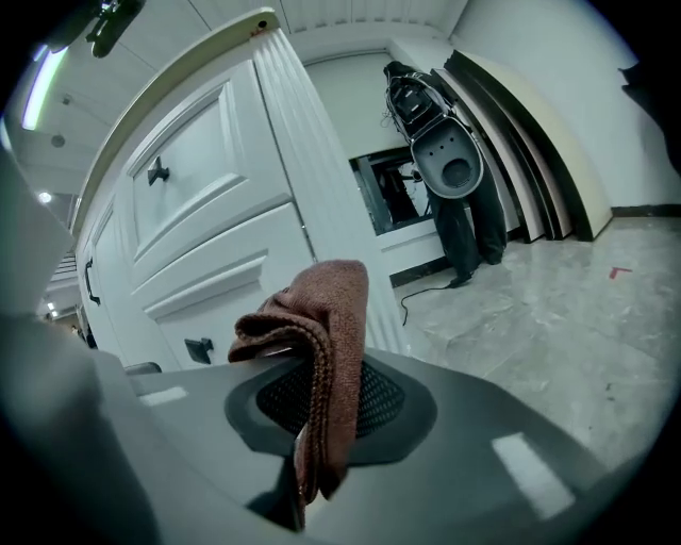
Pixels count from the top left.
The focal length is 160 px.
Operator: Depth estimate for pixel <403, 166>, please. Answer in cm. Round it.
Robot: approximately 124 cm
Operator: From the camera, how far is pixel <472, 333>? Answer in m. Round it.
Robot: approximately 0.41 m
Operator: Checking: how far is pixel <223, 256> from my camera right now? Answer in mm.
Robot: approximately 122 mm
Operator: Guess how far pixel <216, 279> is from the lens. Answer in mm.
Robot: approximately 124 mm
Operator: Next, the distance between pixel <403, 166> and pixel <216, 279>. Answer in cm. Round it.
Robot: approximately 159 cm
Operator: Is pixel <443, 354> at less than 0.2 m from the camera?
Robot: no
